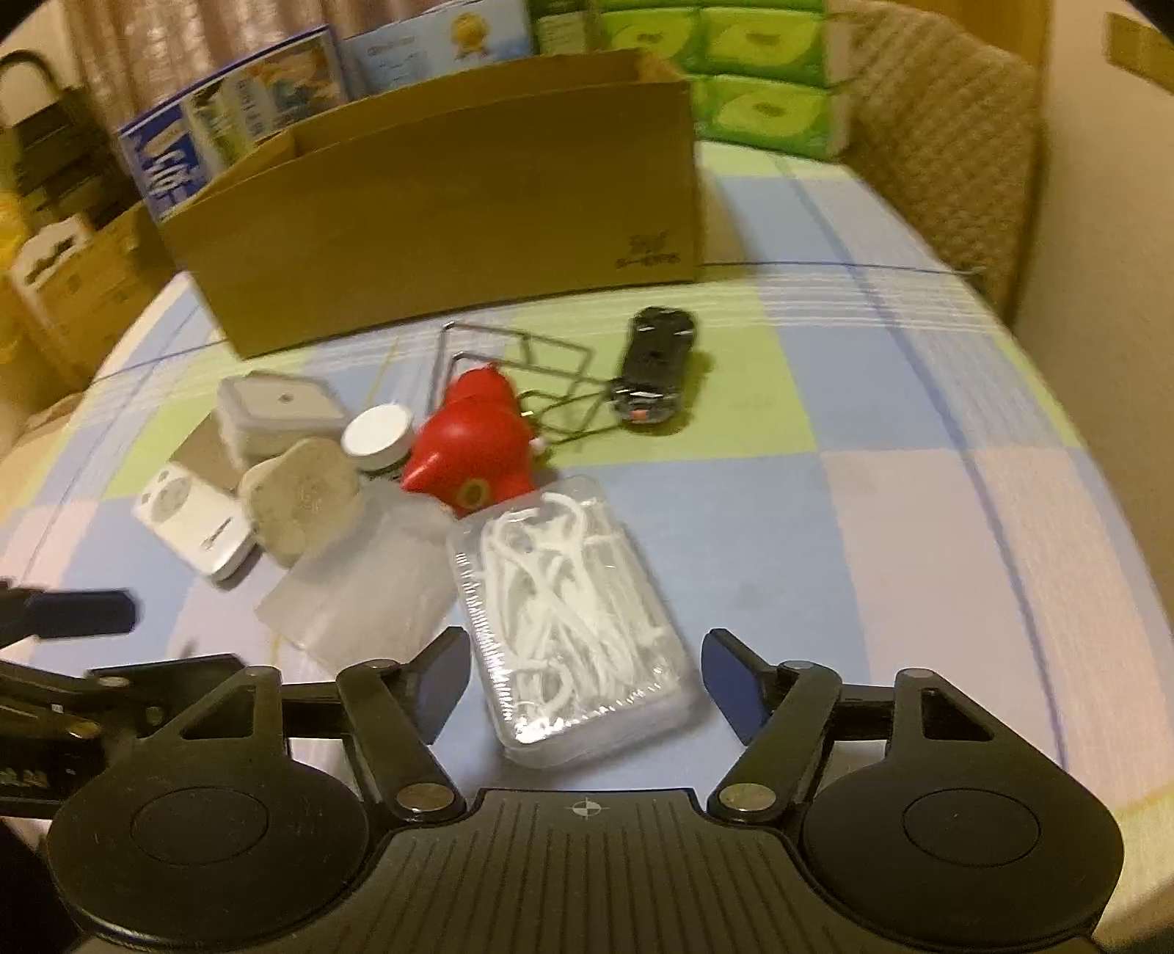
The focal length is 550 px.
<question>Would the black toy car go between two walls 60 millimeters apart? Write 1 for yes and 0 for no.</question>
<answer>1</answer>
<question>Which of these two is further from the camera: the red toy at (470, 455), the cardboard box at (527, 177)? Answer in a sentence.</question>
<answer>Ranking the red toy at (470, 455) and the cardboard box at (527, 177) by depth, the farther comes out as the cardboard box.</answer>
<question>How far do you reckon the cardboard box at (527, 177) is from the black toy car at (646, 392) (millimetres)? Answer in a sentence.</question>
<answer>In the real scene, the cardboard box at (527, 177) and the black toy car at (646, 392) are separated by 140 millimeters, point to point.</answer>
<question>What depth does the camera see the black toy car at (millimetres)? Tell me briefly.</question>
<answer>The black toy car sits 232 millimeters from the camera.</answer>
